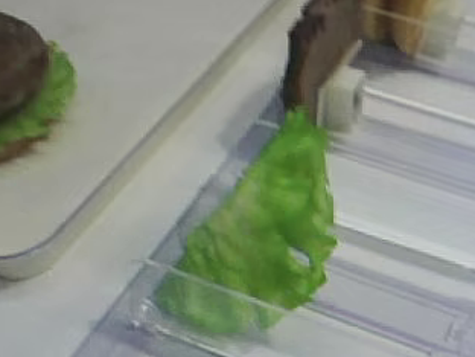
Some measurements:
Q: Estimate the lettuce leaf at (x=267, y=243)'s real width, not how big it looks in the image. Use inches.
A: 2.4 in or so.
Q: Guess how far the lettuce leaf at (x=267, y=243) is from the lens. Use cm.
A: Maybe 33.4 cm.
